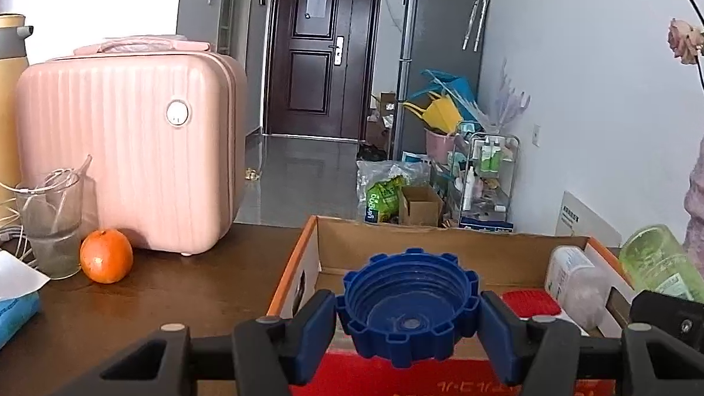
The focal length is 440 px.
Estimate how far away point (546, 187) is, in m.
1.732
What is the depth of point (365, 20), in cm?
438.9
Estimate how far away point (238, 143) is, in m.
0.513
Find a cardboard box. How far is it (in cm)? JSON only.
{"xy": [421, 205], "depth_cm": 227.7}
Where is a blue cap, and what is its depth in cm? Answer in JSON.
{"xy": [405, 308], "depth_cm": 15.7}
